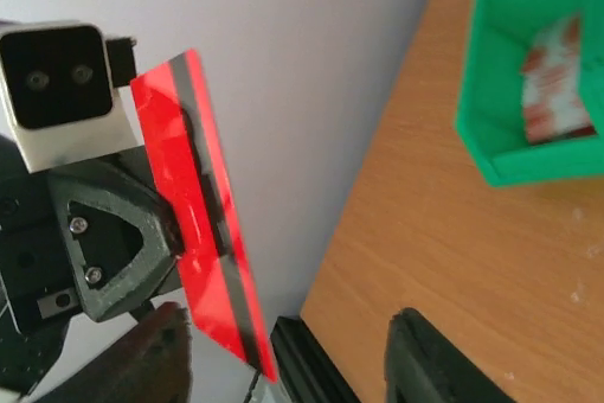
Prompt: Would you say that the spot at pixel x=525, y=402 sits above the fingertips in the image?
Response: No.

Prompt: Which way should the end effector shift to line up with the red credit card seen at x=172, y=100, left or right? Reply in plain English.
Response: The lateral correction needed for the red credit card is to the left.

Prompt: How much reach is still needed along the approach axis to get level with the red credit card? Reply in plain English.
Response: The gripper's remaining advance to be level with the red credit card is 1.8 in.

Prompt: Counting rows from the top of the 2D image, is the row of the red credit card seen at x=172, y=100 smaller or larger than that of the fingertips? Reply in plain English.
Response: The row number is smaller for the red credit card seen at x=172, y=100.

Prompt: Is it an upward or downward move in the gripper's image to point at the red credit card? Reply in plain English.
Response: The gripper, to aim squarely at the red credit card, must move in the image up.

